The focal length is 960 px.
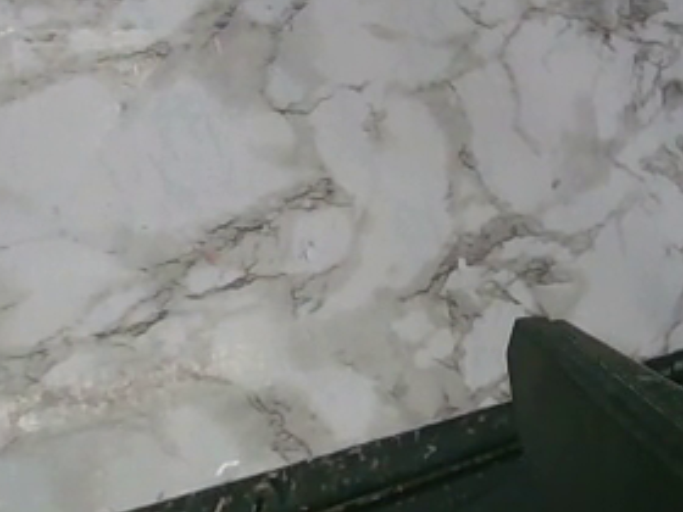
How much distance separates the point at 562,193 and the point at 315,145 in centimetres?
17.0

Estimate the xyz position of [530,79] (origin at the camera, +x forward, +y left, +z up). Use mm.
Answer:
(500, -97, 92)

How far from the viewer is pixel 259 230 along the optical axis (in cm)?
39.0

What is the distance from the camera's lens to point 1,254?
320 mm

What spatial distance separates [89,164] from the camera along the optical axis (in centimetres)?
34.0

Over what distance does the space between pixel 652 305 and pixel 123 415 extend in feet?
1.136

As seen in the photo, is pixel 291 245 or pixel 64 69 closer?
pixel 64 69

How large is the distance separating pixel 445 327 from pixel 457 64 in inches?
5.00

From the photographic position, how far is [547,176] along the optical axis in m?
0.510

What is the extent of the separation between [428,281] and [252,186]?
0.358ft

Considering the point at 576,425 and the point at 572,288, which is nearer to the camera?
the point at 576,425

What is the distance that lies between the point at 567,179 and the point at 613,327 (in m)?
0.092

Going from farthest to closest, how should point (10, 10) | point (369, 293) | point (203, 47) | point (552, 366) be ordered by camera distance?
point (369, 293) → point (203, 47) → point (10, 10) → point (552, 366)

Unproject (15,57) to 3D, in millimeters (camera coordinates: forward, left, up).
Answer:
(321, 113, 69)

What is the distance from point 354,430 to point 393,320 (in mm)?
53

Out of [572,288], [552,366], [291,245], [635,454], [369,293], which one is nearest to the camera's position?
[635,454]

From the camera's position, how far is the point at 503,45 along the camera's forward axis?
1.594ft

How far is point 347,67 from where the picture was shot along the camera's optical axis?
1.374 ft

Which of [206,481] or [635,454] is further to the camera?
[206,481]

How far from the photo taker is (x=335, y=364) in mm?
417

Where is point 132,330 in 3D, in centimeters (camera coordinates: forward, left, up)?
(35.3, 7.8, -2.8)

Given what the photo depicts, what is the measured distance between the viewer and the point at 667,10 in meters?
0.583

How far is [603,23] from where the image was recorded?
54.1 cm
